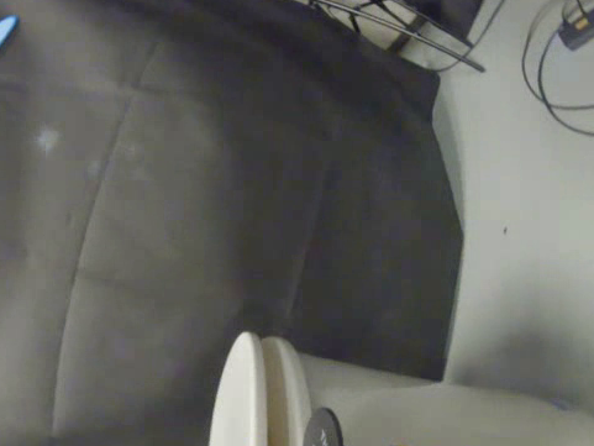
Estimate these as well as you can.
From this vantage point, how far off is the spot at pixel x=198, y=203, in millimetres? Approx. 605 mm.
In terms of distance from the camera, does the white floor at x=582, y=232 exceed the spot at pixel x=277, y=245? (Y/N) N.
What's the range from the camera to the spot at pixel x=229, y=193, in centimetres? Approx. 61.9 cm.
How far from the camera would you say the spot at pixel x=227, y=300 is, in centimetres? Approx. 58.3 cm.
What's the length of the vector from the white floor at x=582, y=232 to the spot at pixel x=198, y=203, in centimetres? Approx. 53.1 cm.
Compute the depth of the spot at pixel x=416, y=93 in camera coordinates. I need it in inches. Approx. 33.8 in.
